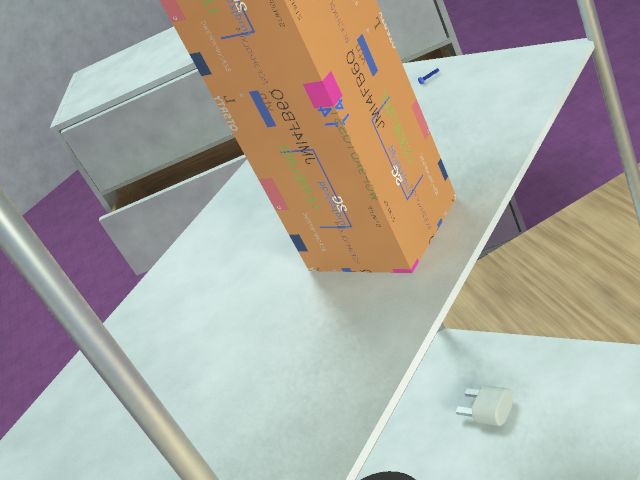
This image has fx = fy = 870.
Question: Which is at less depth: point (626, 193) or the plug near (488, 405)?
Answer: the plug near (488, 405)

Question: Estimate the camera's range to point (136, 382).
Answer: 28.4cm

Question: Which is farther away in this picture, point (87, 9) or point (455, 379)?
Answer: point (87, 9)

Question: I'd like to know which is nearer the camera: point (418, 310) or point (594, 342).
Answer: point (418, 310)

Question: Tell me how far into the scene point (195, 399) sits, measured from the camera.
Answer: 47.2cm

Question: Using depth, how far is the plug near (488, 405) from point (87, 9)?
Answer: 352.2cm

